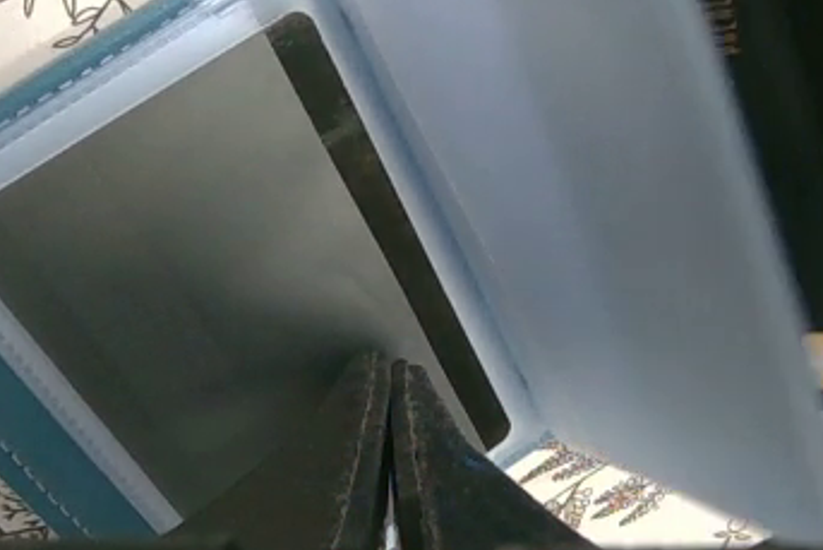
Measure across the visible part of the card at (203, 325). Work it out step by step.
Actual span ~ 5.5 cm
Edge pixels: (75, 389), (410, 222)
Span in pixels = sqrt((410 - 75)**2 + (389 - 222)**2) = 374 px
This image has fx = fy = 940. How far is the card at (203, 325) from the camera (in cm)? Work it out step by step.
Depth = focal length * actual span / span in pixels = 940 * 5.5 / 374 = 13.8 cm
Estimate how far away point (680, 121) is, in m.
0.102
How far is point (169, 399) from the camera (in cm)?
14.1
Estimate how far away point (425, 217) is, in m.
0.146
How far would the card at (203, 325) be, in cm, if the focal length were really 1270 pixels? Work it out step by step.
Depth = focal length * actual span / span in pixels = 1270 * 5.5 / 374 = 18.7 cm
